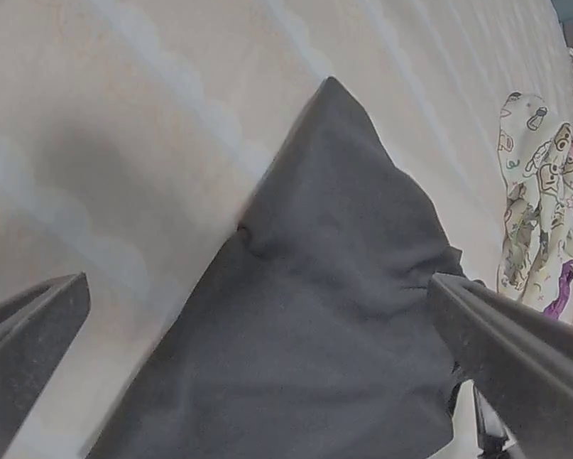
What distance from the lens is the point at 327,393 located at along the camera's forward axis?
0.695 feet

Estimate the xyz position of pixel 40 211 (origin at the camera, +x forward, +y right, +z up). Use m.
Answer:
(0.119, -0.088, 0.002)

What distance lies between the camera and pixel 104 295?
0.458ft

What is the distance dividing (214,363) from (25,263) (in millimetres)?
87

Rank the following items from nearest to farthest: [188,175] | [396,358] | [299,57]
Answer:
[188,175], [299,57], [396,358]

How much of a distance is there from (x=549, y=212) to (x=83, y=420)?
521mm

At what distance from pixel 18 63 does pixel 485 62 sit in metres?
0.491

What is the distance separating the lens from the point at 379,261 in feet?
0.767

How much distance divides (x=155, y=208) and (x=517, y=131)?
486 mm

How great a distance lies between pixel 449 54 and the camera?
0.328 metres

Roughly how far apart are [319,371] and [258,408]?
0.039 metres

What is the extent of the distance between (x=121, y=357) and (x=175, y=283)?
0.038m

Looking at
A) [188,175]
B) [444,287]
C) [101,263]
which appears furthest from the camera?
[188,175]

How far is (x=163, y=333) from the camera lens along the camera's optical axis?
15.9 cm

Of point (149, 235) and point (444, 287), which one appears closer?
point (444, 287)

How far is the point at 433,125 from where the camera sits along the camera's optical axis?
0.306m

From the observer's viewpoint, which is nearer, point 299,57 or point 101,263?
point 101,263

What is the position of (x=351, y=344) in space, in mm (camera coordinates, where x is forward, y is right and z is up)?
(220, 37, -67)

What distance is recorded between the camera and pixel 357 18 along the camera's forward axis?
22.5 centimetres

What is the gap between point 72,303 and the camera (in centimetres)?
8.8

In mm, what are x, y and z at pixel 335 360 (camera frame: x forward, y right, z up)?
(212, 27, -74)

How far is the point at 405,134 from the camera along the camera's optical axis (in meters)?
0.274

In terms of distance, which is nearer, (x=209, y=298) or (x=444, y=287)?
(x=444, y=287)
